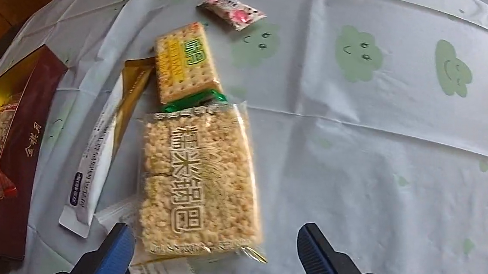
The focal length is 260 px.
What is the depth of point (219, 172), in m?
0.160
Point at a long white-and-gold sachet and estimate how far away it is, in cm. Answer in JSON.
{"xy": [105, 154], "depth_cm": 20.5}
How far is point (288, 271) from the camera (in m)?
0.145
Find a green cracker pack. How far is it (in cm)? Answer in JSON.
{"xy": [184, 64], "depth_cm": 21.1}
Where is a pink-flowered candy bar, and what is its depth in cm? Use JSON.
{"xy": [231, 8], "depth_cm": 23.2}
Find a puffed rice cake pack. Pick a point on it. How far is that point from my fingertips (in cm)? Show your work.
Where the fingertips would meet: at (216, 226), depth ≈ 12.9 cm
Puffed rice cake pack: at (199, 180), depth ≈ 16.0 cm
Forward = object depth − fingertip depth = 16.0 − 12.9 = 3.1 cm
Right of the fingertips ≈ -1.0 cm
Down from the fingertips ≈ -2.0 cm
Distance = √(forward² + right² + down²) = √(3.1² + (-1.0)² + (-2.0)²) = 3.8 cm
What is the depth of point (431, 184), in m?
0.135
